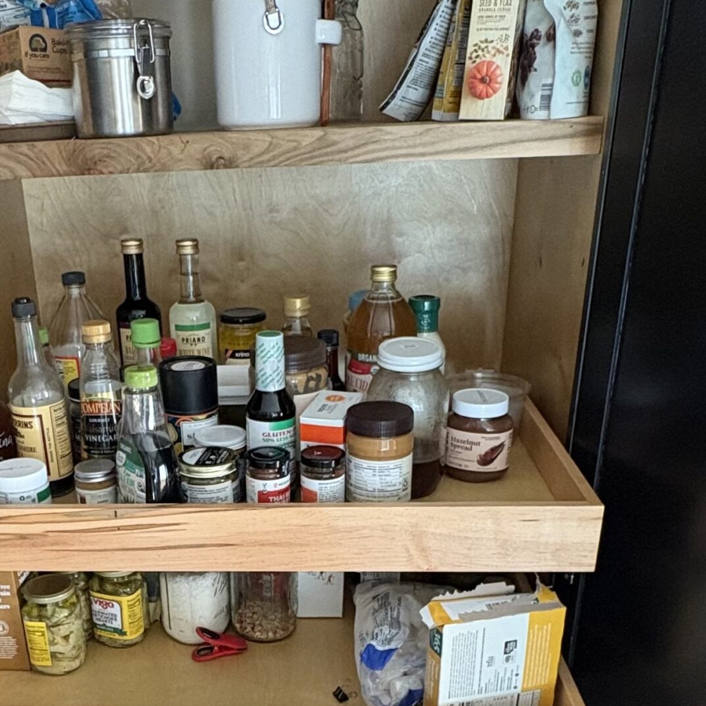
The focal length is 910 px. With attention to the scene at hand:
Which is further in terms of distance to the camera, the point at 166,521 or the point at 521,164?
the point at 521,164

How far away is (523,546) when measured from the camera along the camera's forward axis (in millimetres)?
909

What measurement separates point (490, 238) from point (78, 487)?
0.64 meters

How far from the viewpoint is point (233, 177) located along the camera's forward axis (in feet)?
4.08

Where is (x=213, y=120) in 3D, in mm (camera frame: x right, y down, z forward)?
(-173, -266, 1146)

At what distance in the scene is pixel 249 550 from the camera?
0.90 meters

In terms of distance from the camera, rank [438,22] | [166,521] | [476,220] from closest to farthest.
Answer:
[166,521]
[438,22]
[476,220]

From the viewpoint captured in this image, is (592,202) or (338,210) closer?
(592,202)

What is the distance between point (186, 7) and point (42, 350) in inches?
17.1

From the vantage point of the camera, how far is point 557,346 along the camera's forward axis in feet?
3.70

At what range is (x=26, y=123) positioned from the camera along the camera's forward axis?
1.02m

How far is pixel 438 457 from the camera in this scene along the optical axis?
1.03 m

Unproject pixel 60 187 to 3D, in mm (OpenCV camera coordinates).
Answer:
(-400, -218, 1258)

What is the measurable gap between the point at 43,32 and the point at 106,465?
495mm

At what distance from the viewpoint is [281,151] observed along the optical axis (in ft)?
3.21

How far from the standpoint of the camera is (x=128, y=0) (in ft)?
3.93

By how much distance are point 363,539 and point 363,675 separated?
0.69 feet

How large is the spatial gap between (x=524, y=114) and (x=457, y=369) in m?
0.37

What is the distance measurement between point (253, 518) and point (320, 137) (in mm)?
383

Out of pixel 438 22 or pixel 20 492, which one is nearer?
pixel 20 492

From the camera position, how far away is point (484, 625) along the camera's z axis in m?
0.95

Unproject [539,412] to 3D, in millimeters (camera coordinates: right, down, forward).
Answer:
(223, 82, 1172)

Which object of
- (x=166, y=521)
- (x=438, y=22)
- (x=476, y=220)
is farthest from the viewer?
(x=476, y=220)
